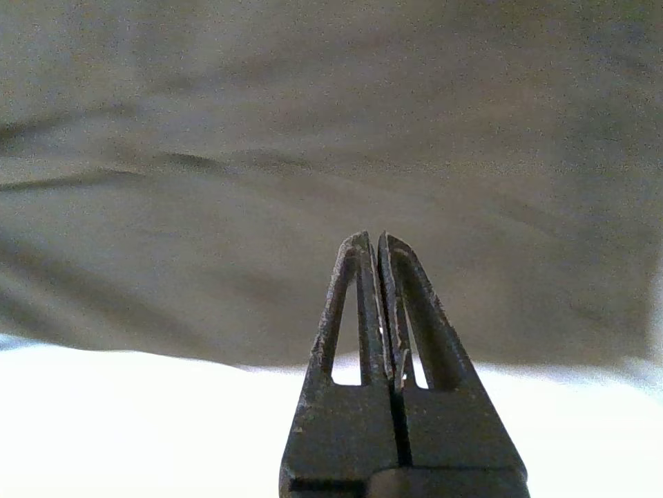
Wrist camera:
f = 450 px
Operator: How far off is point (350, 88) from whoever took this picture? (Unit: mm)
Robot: 170 mm
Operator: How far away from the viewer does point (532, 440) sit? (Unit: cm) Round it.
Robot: 18 cm
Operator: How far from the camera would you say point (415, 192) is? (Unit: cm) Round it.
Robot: 17 cm
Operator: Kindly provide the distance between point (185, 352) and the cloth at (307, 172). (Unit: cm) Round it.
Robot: 11 cm
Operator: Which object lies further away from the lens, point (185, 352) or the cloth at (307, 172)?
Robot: point (185, 352)
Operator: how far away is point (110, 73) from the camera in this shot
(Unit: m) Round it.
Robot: 0.19 m
